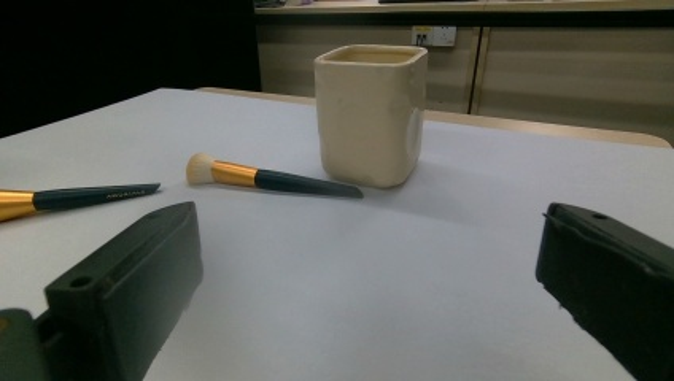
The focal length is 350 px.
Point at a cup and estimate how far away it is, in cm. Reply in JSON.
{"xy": [371, 75], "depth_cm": 25.5}
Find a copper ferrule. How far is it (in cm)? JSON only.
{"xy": [231, 173], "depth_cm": 31.9}
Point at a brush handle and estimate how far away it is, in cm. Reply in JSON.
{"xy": [59, 199], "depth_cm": 29.7}
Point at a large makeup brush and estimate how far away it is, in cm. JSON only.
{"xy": [209, 170], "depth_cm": 32.3}
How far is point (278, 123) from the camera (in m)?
0.473
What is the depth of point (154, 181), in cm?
34.4
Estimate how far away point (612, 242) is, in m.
0.063
